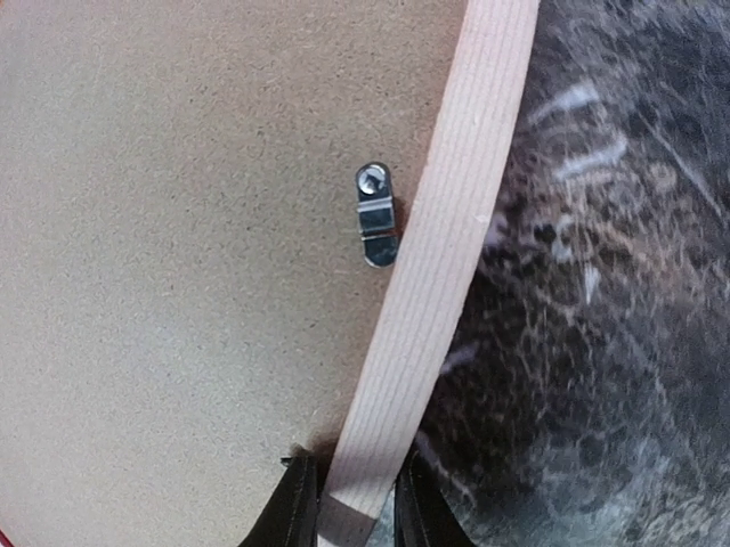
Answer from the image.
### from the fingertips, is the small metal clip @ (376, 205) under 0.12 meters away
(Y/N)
Y.

